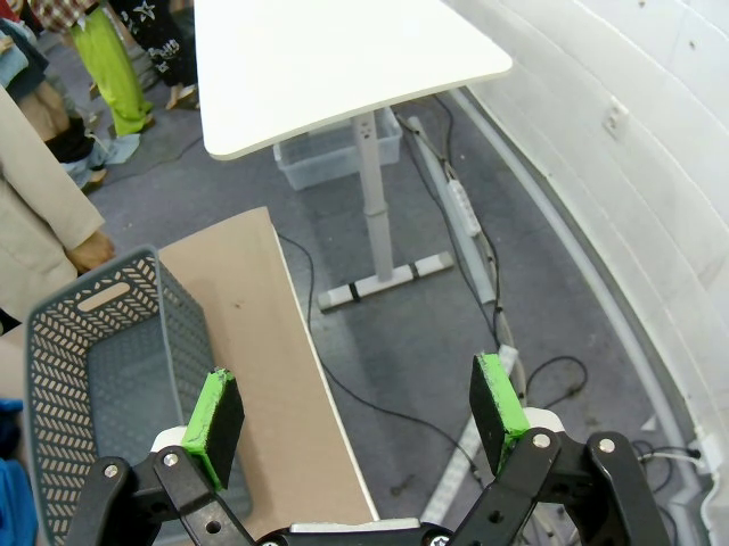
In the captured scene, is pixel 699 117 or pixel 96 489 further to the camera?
pixel 699 117

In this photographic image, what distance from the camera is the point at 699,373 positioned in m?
0.885

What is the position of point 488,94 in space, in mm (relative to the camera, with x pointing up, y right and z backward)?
(757, 494, -1555)

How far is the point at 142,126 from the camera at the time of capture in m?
2.051

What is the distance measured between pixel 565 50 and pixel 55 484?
1.472m

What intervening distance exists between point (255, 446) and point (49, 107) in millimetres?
2049

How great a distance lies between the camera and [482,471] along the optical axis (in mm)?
1100

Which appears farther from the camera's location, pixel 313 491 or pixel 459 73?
pixel 459 73

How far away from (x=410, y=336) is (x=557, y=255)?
2.069 feet

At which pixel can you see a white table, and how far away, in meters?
[330, 57], 0.813 meters

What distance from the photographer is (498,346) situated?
128.3 cm

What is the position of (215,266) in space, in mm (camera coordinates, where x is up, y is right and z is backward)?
(15, -216, -557)

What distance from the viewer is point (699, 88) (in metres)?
0.621

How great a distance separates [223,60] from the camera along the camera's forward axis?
2.848 ft

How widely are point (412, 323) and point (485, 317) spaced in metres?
0.250

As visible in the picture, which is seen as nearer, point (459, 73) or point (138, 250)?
point (138, 250)

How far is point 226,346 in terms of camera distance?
1.616 feet

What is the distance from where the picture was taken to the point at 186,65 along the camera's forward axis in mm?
2028
